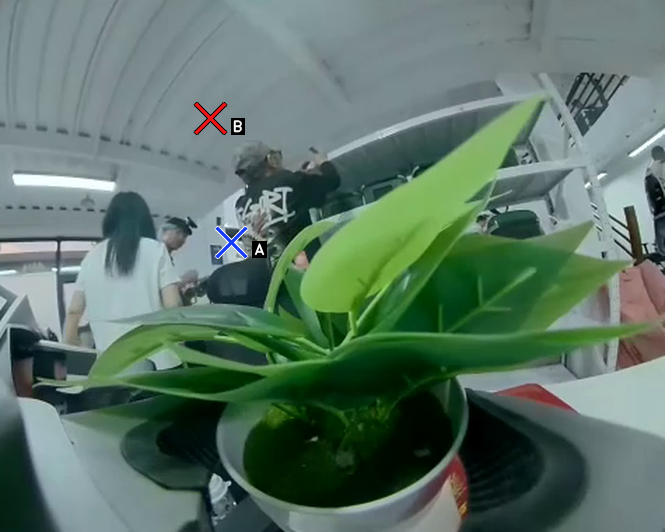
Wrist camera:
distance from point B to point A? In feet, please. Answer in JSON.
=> {"value_ft": 10.3}
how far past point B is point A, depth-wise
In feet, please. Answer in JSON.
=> {"value_ft": 9.2}
